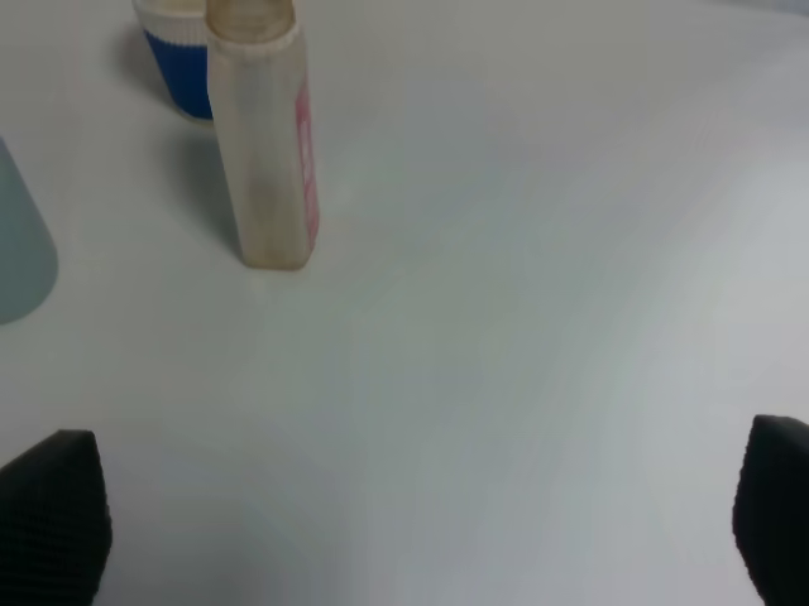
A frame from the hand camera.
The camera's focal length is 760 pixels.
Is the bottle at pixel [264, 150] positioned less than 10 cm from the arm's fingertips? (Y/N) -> N.
